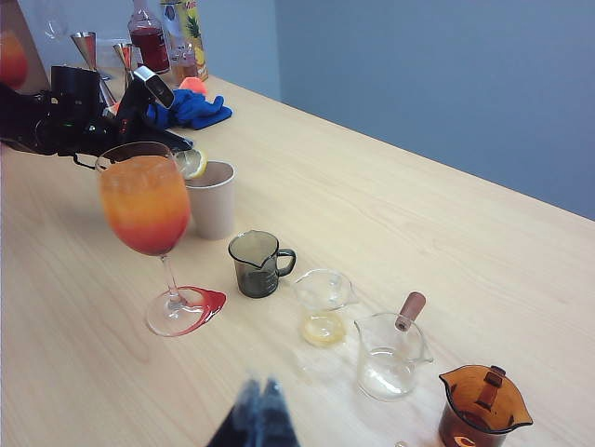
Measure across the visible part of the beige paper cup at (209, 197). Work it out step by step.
Actual size ≈ 11.0 cm
Edges: (207, 238), (212, 160)
Apparent size = √((212 − 207)² + (238 − 160)²) = 78 px
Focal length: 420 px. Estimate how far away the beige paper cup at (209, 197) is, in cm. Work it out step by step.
Depth = focal length × actual size / apparent size = 420 × 11.0 / 78 = 59.2 cm
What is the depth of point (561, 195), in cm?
154.0
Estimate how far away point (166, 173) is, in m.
0.386
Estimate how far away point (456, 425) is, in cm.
34.0
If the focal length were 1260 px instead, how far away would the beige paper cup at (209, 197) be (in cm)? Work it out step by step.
Depth = focal length × actual size / apparent size = 1260 × 11.0 / 78 = 177.7 cm
